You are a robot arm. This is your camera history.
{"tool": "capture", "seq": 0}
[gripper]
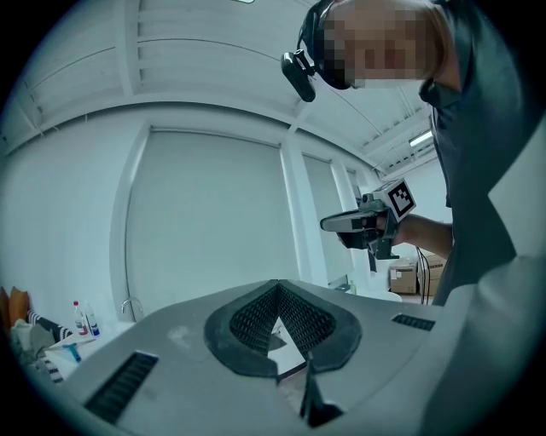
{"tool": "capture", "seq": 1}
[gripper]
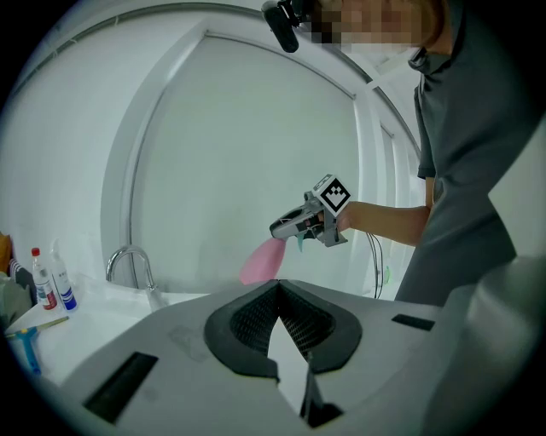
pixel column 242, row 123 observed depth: 0.59 meters
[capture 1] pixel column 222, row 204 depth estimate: 0.59 meters
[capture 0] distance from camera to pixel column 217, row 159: 1.13 meters
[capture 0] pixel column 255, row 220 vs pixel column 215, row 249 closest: Pixel column 215, row 249
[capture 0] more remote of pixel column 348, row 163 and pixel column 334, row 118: Pixel column 348, row 163
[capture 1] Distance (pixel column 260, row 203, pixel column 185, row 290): 0.61 meters
